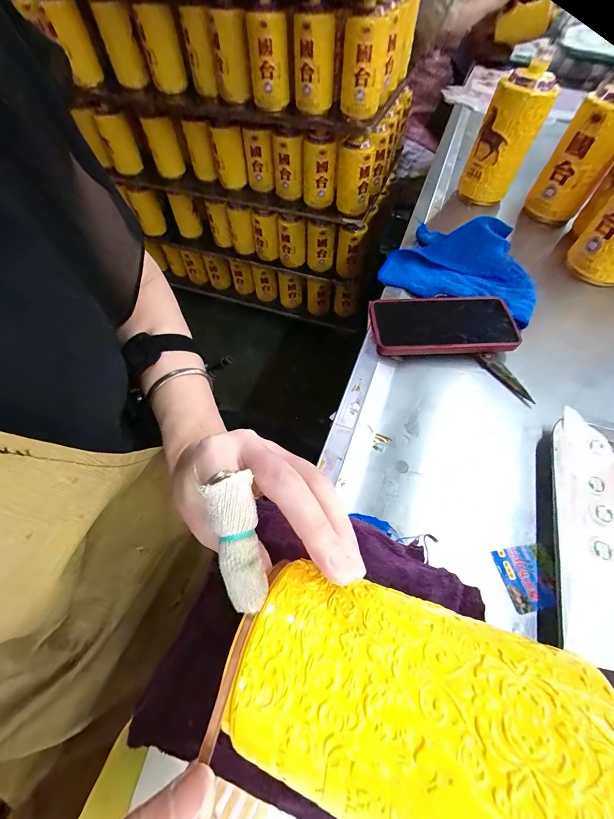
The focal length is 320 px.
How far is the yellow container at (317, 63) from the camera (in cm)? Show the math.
Edge pixels: (314, 11), (314, 116)
Real span ~ 22.5 cm
Apparent span = 116 - 11 = 105 px
Depth = focal length * real span / apparent span = 320 * 22.5 / 105 = 68.6 cm
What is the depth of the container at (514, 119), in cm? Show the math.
Edge pixels: (549, 50), (469, 202)
Real span ~ 28.7 cm
Apparent span = sqrt((549 - 469)**2 + (202 - 50)**2) = 172 px
Depth = focal length * real span / apparent span = 320 * 28.7 / 172 = 53.4 cm
